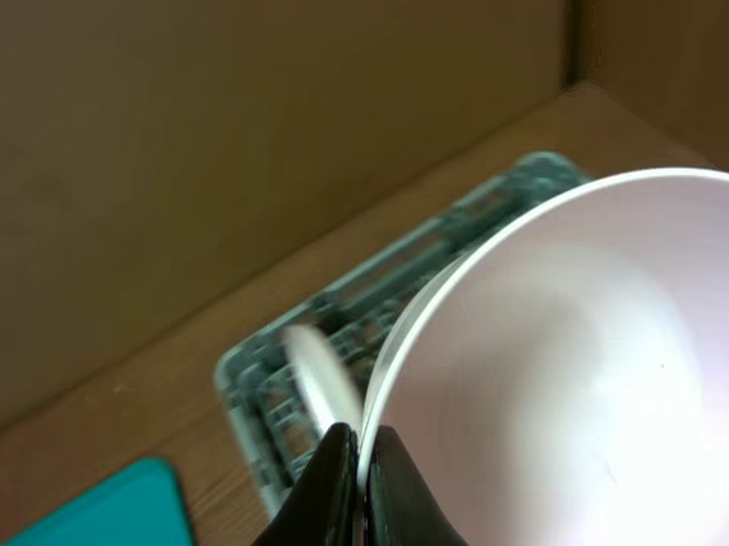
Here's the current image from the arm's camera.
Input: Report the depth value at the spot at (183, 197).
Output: 0.597 m
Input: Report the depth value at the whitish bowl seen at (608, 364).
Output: 0.142 m
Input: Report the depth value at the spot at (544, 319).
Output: 0.135 m
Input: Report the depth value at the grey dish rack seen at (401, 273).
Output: 0.625 m
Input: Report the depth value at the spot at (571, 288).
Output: 0.133 m
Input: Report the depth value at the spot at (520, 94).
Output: 0.730 m
